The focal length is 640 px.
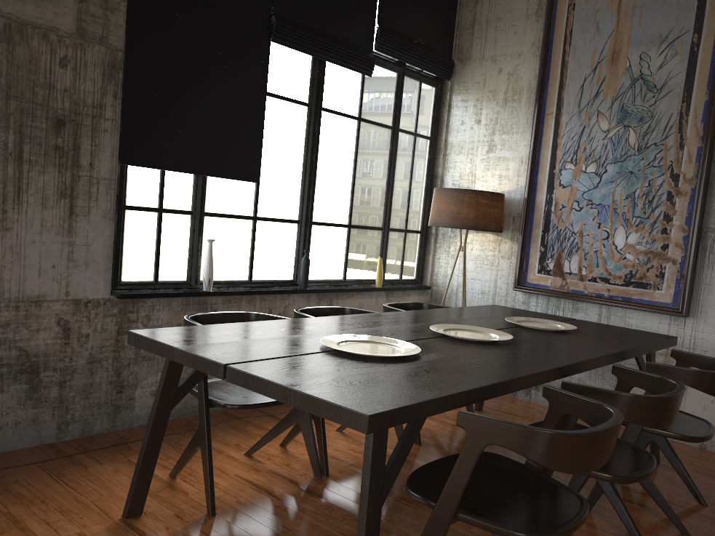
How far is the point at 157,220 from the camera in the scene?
188 inches

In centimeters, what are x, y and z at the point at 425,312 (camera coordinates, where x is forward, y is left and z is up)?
(501, -53, -35)

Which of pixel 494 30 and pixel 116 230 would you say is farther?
pixel 494 30

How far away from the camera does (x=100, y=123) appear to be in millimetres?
4271

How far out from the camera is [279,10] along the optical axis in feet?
17.4

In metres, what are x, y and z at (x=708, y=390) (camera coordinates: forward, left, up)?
(3.71, -2.03, -0.71)

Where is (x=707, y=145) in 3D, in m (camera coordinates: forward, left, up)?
(5.37, -2.91, 1.02)

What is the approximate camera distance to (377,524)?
7.90 ft

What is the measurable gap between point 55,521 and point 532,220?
4.93 metres

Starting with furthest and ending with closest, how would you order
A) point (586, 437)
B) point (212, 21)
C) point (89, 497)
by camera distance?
1. point (212, 21)
2. point (89, 497)
3. point (586, 437)

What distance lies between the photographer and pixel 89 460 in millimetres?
4052

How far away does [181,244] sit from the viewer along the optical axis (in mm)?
4953

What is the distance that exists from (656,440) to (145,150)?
13.5 feet

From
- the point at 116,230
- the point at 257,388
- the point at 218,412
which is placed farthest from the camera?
the point at 218,412

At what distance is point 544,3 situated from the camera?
648 centimetres

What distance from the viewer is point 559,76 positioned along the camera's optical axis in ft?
20.7

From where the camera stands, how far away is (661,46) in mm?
5686

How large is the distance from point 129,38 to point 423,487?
11.5ft

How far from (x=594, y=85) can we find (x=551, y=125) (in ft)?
1.72

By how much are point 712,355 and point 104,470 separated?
483 centimetres

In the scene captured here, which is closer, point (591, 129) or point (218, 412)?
point (218, 412)

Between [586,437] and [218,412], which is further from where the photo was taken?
[218,412]

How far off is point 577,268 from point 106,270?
4.20 m
